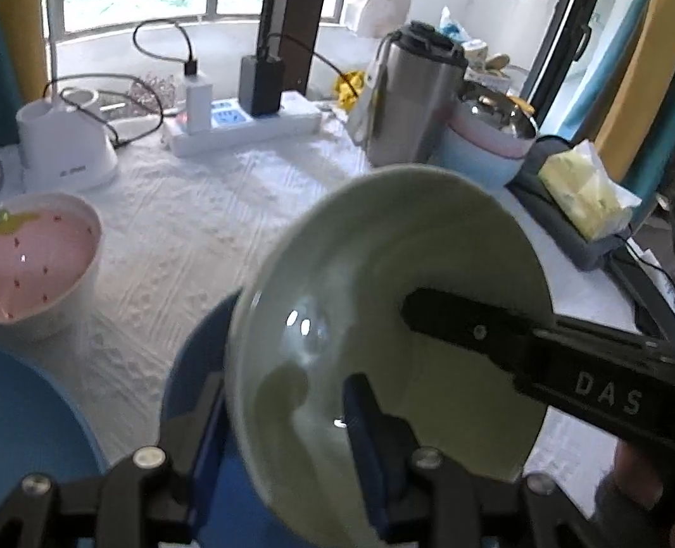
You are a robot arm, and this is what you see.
What's the depth of the surface at (52, 316) in this frame?
(a) 14.2 inches
(b) 59.2 inches
(c) 29.0 inches
(d) 7.0 inches

d

Camera distance of the surface at (489, 259)?
(a) 5.6 inches
(b) 10.0 inches

a

Distance between the surface at (263, 208) and the surface at (166, 218) please
(a) 3.5 inches
(b) 6.7 inches
(c) 1.8 inches
(d) 12.9 inches

a

How far does the camera sit from the surface at (166, 218)?
(a) 35.3 inches
(b) 12.3 inches
(c) 20.8 inches

b

how far is it the surface at (246, 131) to the surface at (358, 208)
(a) 12.8 inches
(b) 124.4 inches
(c) 58.3 inches
(d) 27.4 inches

a

I need to know: is the surface at (263, 208) over 7 inches from the camera?
(a) No
(b) Yes

b

